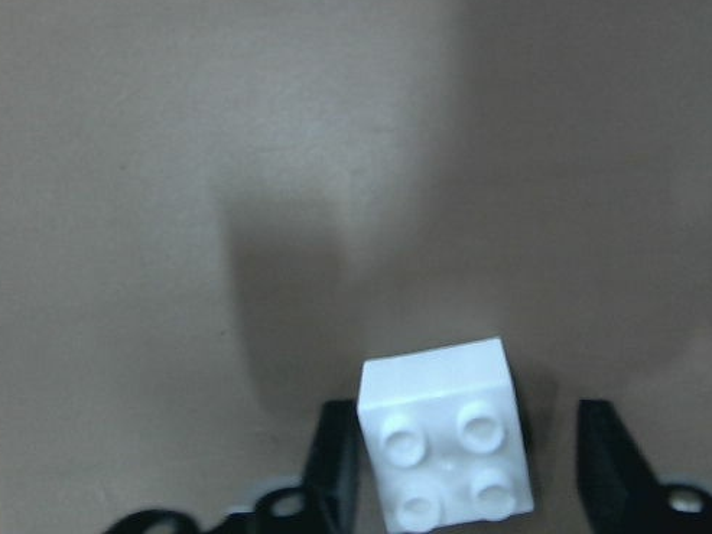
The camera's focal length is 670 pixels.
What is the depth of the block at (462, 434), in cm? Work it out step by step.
Physical span: about 3.2 cm
Edges: (367, 451), (518, 425)
Span in the image = sqrt((518 - 367)^2 + (451 - 425)^2) = 153 px
Depth = focal length * physical span / span in the image = 670 * 3.2 / 153 = 14.0 cm
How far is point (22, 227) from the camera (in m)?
0.148
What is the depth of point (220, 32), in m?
0.137
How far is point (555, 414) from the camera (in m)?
0.161
